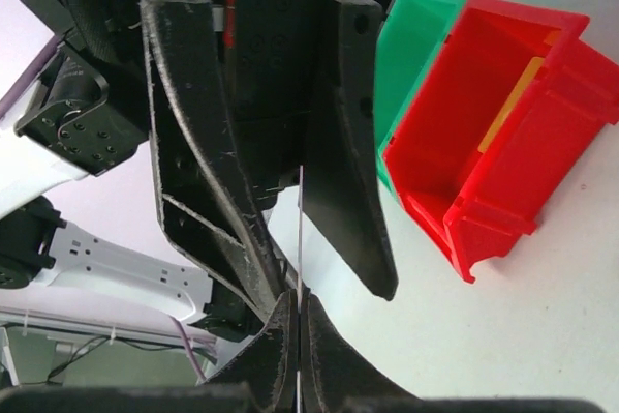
<question>You're trying to reach the red bin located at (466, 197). Move left or right?</question>
<answer>right</answer>
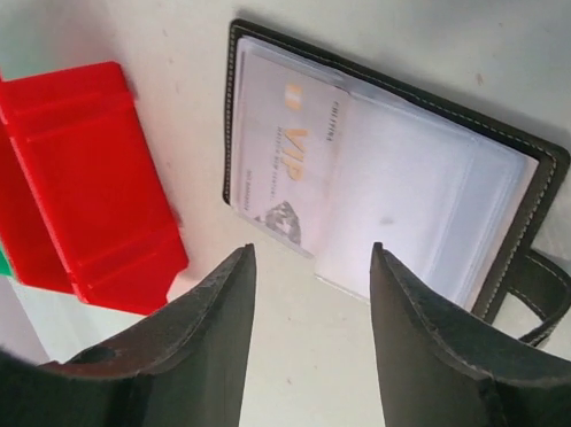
<question>You're trying to reach the card holder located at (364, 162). Move left or right?</question>
<answer>right</answer>
